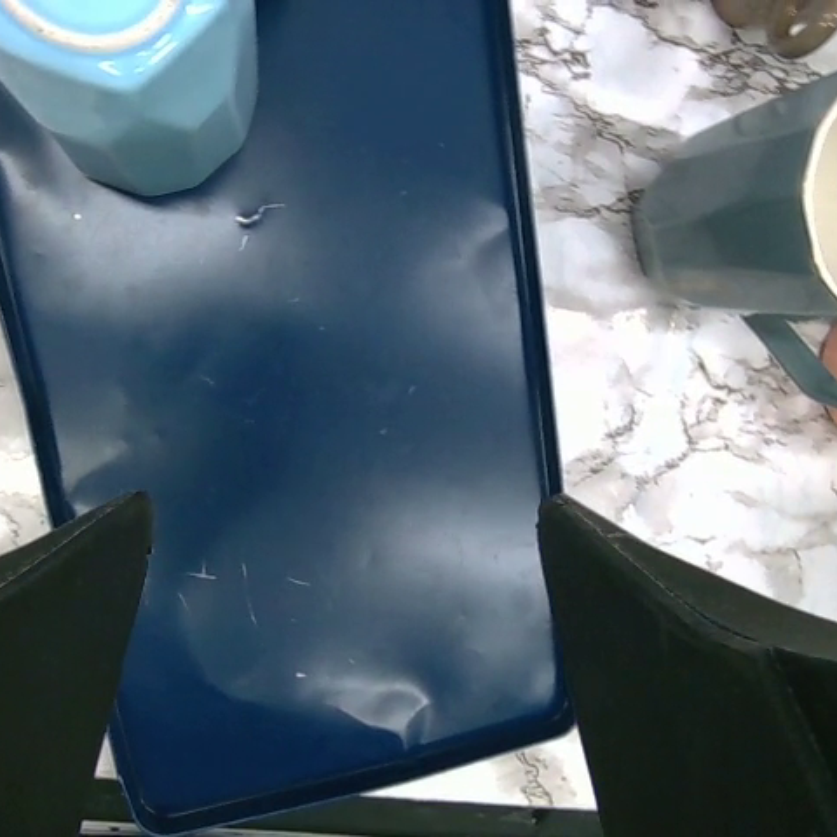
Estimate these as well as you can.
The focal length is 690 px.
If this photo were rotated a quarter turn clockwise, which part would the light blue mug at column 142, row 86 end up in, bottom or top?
top
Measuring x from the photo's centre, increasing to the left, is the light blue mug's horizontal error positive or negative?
positive
